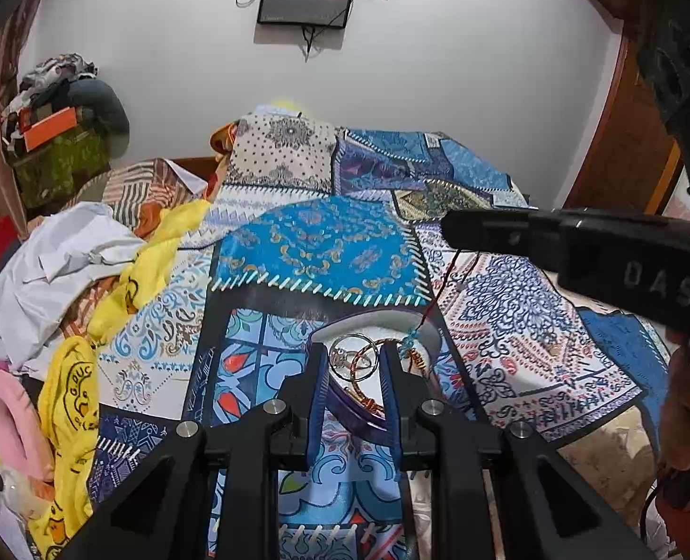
Q: is the surface at 389,366 further away than 1.9 inches from cam
(Y/N)
A: Y
Q: The surface at 337,457 — depth?
A: 6.3 inches
Q: Need depth of the surface at 535,110 from the camera.
A: 51.8 inches
Q: how far behind the surface at 423,205, depth-wise, is the surface at 336,58?
A: 24.0 inches
Q: Please report the distance between the lens and the surface at 304,330.
A: 9.2 inches
Q: need distance the surface at 336,58 to the surface at 389,366
A: 57.7 inches
